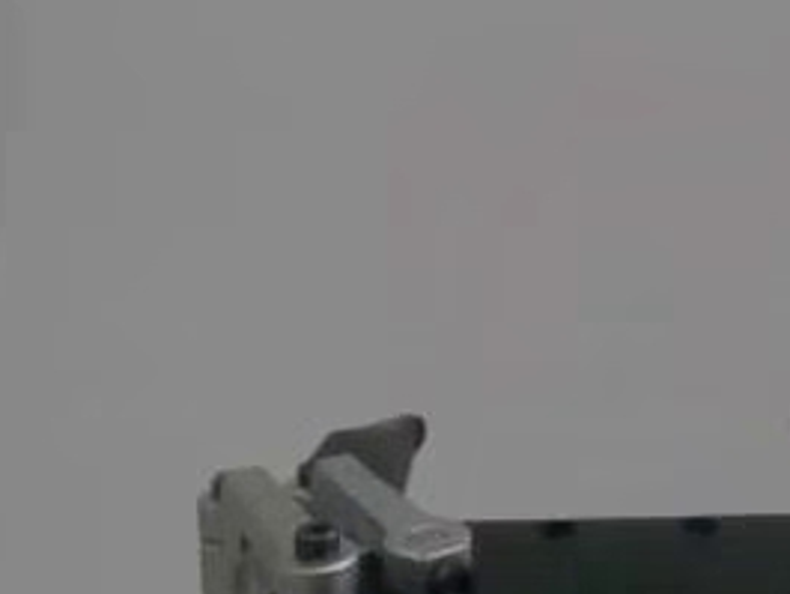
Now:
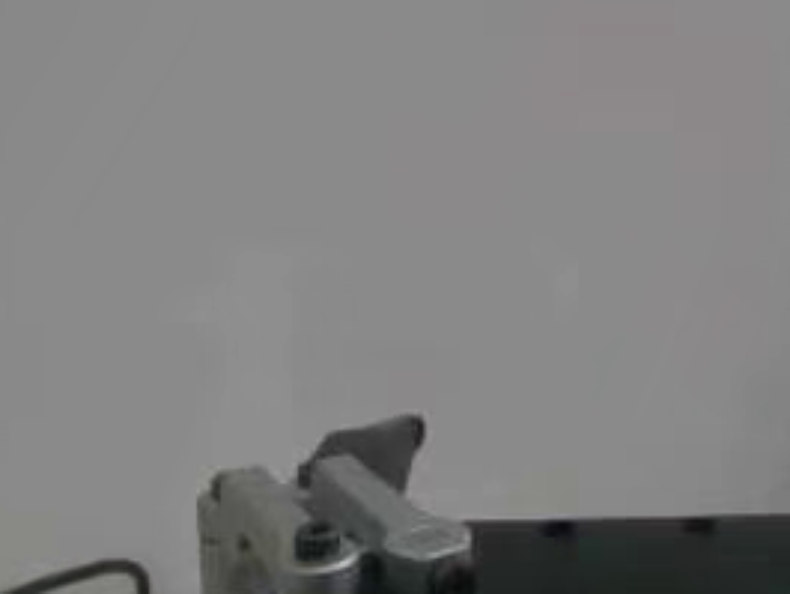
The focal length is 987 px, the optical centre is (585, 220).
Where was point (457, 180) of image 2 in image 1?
[564, 399]
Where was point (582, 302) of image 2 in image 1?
hidden
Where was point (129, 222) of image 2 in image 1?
[196, 422]
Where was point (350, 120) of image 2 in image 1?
[448, 322]
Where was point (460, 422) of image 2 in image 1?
out of view
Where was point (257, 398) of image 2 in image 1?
out of view
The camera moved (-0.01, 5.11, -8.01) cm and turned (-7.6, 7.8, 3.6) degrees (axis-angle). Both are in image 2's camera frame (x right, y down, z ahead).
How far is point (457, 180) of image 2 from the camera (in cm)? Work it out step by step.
Match in image 1: (564, 399)
Lens distortion: small
Corrected for the turn = (564, 399) rotated by (7.6, -7.8, -3.6) degrees = (437, 273)
Disparity in y = 273 − 180 = 93 px
Pixels from centre = 273 − 220 = 53 px
Depth = (focal length × move down − pixels from centre × move ahead) / disparity = (987 × 5.11 − 53 × (-8.01)) / 93 = (5043.57 − (-424.53)) / 93 = 5468.1 / 93 = 58.8 cm
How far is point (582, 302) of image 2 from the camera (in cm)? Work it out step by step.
Match in image 1: hidden, so can't triangulate
Estimated depth ≈ 59.9 cm
